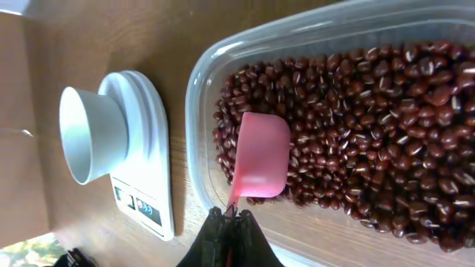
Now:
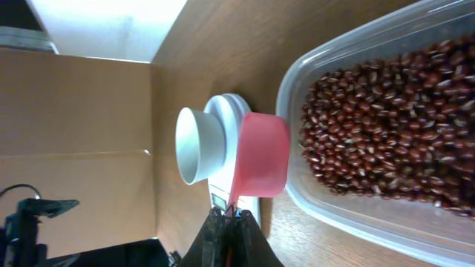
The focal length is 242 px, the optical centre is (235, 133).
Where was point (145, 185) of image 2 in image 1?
[28, 174]
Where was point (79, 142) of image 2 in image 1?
out of view
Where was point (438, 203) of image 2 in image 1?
[349, 211]
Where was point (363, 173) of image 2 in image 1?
hidden
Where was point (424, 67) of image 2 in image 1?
[349, 73]
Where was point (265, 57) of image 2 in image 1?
[174, 30]
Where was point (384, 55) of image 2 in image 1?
[309, 54]
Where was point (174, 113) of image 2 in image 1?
[60, 86]
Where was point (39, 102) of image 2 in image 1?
out of view
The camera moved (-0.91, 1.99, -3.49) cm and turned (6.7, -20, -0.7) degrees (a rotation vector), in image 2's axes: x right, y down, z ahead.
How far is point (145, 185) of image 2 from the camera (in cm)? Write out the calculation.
Same point in image 1: (28, 174)
Lens distortion: small
Corrected for the turn = (28, 174) rotated by (-6.7, 20, 0.7) degrees = (141, 192)
Shift in y = 192 - 185 = 7 px, too small to triangulate
Depth ~ 110.8 cm
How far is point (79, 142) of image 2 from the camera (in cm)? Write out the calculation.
Same point in image 1: out of view, so can't triangulate
Depth ~ 99.2 cm
